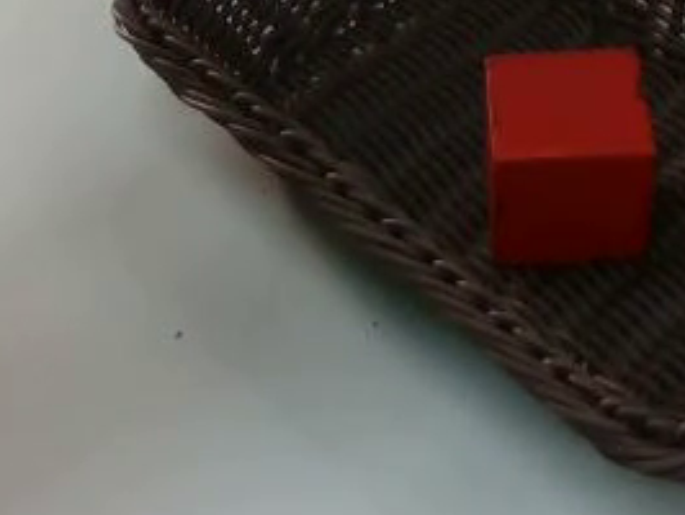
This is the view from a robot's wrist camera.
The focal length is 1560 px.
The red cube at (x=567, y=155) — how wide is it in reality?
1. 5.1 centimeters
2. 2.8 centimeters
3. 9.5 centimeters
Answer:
1
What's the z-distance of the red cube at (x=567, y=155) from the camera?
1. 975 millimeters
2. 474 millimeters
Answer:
2
